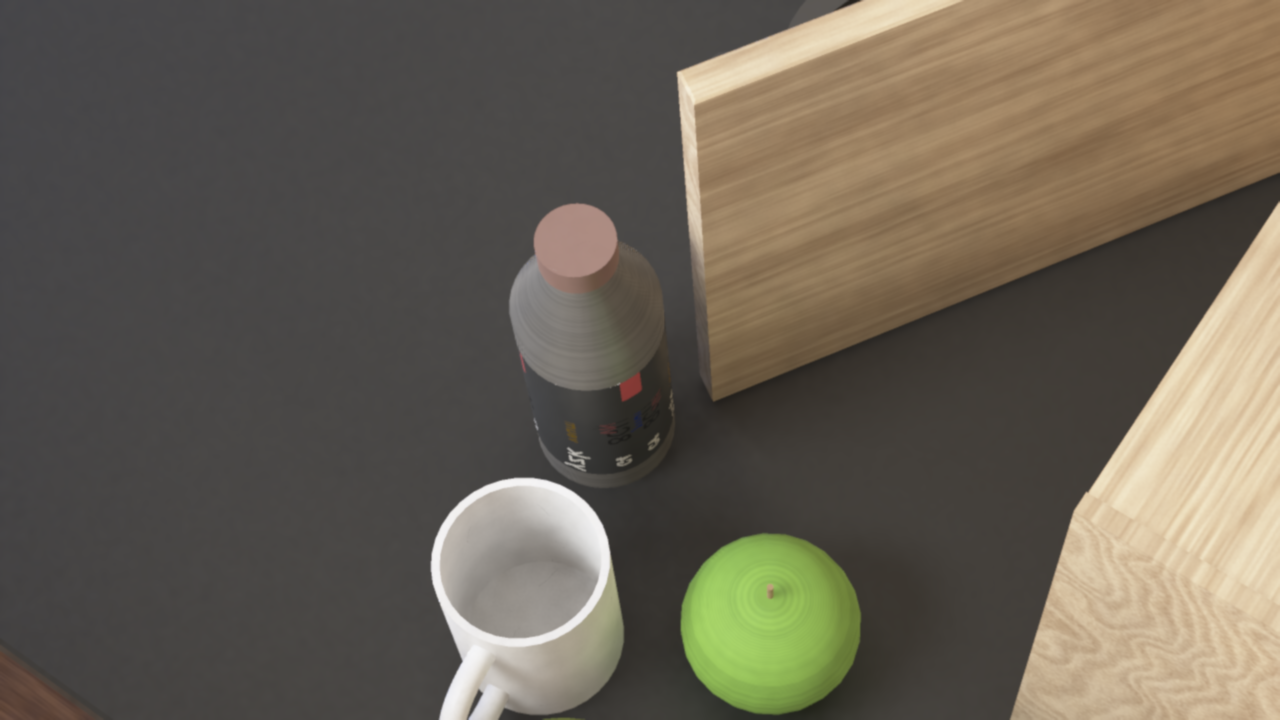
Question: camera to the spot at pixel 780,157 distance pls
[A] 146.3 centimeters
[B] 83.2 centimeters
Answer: B

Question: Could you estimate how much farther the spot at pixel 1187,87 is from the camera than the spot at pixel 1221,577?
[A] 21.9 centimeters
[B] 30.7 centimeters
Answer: A

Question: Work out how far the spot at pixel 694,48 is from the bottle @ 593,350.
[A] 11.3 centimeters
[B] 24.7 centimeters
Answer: B

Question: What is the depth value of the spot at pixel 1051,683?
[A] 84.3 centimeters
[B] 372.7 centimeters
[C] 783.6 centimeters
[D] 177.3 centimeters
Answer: A

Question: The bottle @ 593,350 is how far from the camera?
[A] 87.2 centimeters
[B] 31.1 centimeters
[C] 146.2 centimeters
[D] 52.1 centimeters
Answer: A

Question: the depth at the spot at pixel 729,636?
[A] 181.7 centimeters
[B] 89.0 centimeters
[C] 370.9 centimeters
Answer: B

